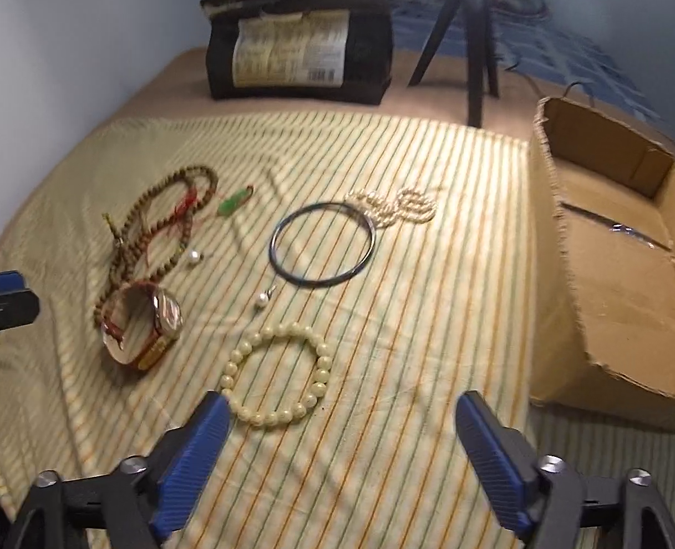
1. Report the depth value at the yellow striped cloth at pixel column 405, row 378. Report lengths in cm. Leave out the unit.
17.0
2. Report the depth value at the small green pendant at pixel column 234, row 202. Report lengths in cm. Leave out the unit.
26.0
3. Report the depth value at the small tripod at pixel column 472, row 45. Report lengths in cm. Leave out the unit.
27.1
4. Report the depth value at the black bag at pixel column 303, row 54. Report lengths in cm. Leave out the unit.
33.6
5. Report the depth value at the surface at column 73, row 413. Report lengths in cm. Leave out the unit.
16.8
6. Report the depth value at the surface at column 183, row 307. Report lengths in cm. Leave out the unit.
21.0
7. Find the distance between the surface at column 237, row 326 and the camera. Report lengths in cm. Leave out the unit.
19.7
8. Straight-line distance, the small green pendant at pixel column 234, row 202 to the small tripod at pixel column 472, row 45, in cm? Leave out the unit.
27.9
